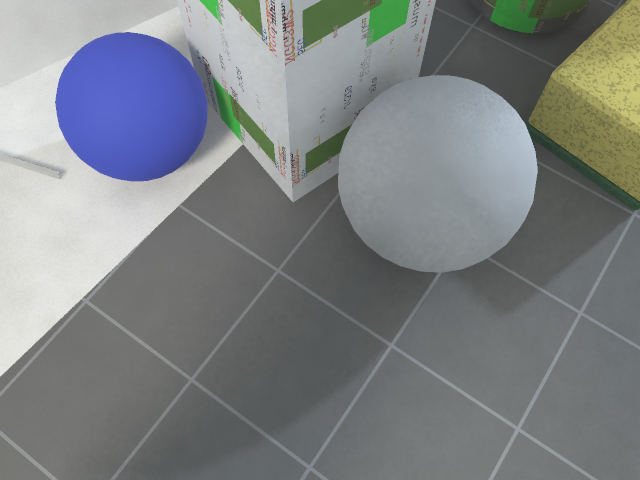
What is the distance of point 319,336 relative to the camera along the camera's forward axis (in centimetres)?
23.4

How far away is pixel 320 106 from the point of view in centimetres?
21.5

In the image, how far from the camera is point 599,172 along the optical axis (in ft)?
0.84

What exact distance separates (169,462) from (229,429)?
0.075 feet

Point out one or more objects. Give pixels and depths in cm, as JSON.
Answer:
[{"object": "ball", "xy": [437, 173], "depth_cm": 19.0}]

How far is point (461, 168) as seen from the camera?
0.19 metres

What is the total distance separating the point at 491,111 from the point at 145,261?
142 millimetres

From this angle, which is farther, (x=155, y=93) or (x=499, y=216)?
(x=155, y=93)

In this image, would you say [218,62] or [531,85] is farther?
[531,85]

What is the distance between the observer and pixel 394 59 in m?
0.22

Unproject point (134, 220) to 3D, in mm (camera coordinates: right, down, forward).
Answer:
(-76, -8, 255)

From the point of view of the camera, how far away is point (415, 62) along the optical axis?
235 millimetres

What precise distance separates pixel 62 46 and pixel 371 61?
0.512 ft

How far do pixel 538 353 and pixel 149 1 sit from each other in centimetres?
23.3

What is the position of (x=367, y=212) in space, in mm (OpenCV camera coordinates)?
(16, -9, 206)

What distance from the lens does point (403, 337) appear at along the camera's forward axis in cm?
23.5

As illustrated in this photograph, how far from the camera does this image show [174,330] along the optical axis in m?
0.23

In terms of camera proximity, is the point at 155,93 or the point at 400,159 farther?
the point at 155,93
